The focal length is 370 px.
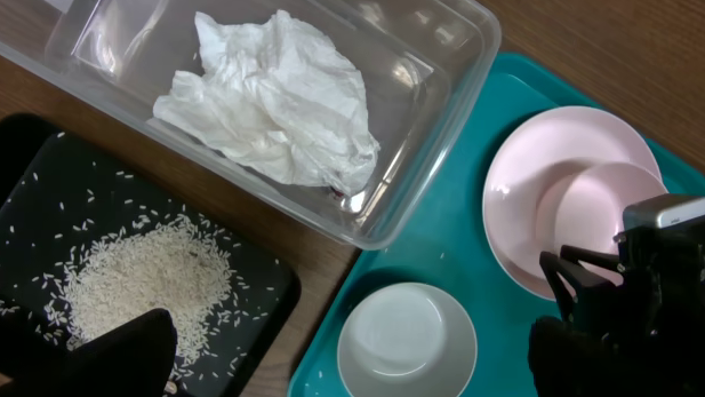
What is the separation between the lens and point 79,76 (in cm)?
31.8

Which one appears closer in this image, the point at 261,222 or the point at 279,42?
the point at 279,42

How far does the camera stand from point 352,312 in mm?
329

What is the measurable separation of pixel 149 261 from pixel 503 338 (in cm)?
34.6

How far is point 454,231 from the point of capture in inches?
14.23

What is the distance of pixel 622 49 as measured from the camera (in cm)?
37.6

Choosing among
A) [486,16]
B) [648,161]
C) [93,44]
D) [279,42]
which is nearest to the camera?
[486,16]

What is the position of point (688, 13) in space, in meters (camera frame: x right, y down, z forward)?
(0.350, -0.193, 0.382)

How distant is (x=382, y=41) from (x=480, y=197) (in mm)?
176

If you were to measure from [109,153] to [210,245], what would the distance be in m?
0.121

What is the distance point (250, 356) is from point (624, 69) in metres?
0.469

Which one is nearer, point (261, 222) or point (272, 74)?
point (272, 74)

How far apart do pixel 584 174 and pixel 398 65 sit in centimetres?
21.3

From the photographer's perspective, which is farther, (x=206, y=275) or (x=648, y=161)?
(x=648, y=161)

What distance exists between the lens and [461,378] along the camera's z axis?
32.4 cm

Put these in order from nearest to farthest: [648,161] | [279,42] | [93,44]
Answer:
1. [279,42]
2. [93,44]
3. [648,161]

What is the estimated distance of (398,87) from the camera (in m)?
0.350

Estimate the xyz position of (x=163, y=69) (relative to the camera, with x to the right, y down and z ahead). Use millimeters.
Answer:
(-168, -115, 329)

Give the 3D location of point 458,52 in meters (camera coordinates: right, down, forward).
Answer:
(0.084, -0.115, 0.291)

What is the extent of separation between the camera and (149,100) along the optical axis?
0.329 metres

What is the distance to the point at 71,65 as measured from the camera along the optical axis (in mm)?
317

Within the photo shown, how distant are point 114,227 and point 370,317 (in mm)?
245

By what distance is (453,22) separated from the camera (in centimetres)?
26.5
